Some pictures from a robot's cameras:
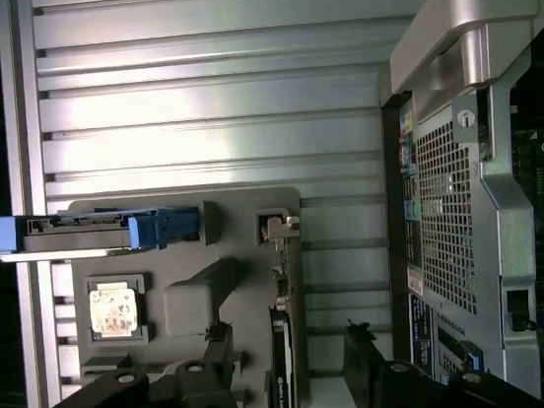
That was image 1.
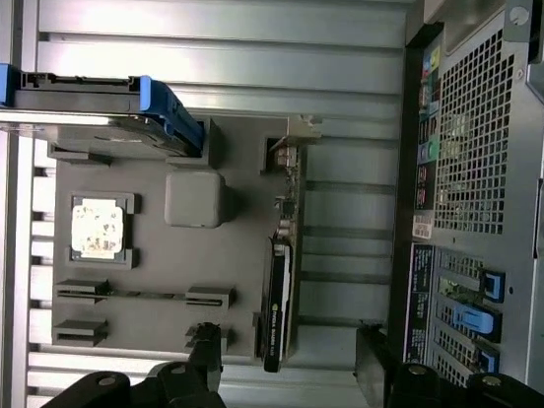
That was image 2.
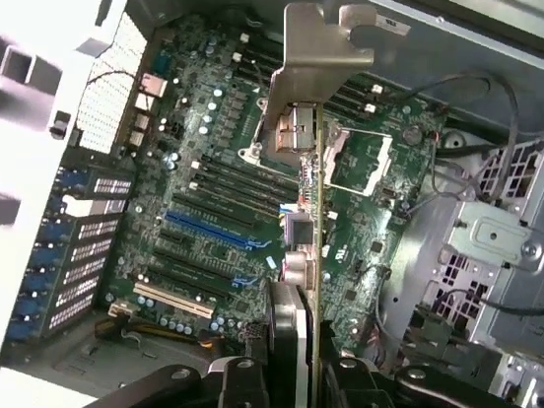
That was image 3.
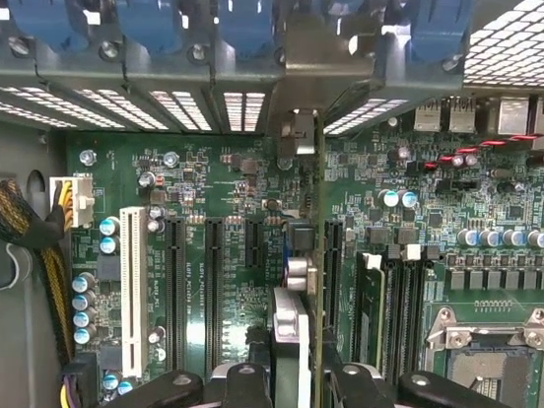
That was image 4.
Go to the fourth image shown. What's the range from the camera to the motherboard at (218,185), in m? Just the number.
0.201
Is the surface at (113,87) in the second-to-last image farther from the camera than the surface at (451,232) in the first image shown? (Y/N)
Y
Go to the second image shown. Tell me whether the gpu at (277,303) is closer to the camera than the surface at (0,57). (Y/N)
Y
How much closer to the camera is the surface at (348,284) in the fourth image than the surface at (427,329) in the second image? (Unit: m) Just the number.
0.112
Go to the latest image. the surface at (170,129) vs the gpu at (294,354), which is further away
surface at (170,129)
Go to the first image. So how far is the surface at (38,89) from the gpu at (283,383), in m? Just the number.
0.351
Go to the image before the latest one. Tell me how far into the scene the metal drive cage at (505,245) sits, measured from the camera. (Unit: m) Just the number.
0.339
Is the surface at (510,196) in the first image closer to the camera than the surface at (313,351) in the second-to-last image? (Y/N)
N
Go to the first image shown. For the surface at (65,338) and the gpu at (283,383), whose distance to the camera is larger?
surface at (65,338)
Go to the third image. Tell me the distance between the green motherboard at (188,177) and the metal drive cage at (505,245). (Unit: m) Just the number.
0.307
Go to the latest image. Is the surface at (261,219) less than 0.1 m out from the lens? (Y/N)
N
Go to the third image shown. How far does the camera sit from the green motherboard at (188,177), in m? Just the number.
0.406
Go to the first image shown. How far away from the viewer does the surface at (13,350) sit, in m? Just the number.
1.224
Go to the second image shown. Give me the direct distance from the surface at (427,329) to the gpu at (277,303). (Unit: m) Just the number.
0.145
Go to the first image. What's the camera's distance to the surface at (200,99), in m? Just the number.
0.363
